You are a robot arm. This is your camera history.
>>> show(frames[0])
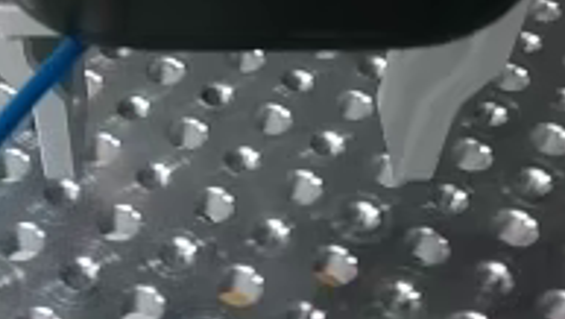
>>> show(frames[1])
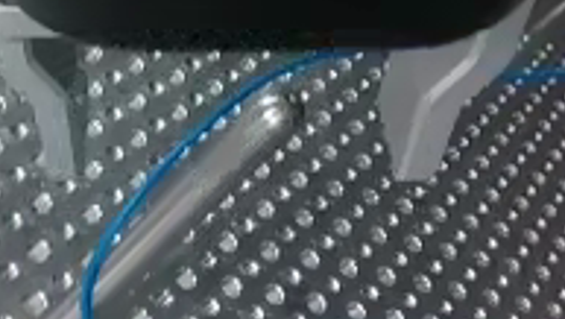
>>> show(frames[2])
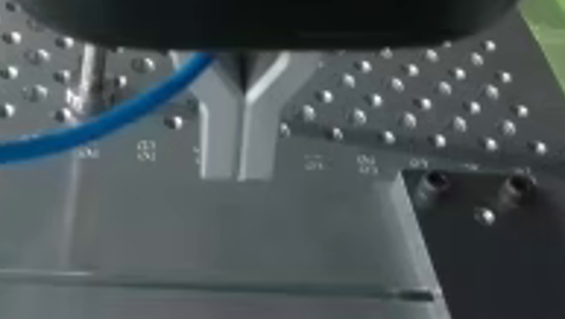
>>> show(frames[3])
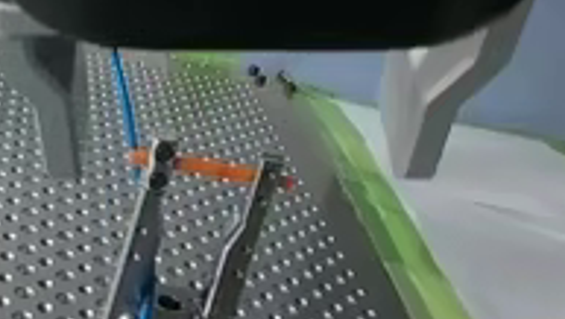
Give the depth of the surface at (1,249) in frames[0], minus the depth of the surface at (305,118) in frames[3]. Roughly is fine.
-612mm
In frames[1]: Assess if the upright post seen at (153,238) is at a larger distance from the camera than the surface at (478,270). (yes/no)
no
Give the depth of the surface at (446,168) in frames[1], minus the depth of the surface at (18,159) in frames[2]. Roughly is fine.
181mm
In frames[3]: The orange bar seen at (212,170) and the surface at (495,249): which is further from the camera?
the surface at (495,249)
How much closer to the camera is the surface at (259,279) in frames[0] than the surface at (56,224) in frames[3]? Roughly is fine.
306mm
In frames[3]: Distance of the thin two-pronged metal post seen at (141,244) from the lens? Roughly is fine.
approx. 208mm
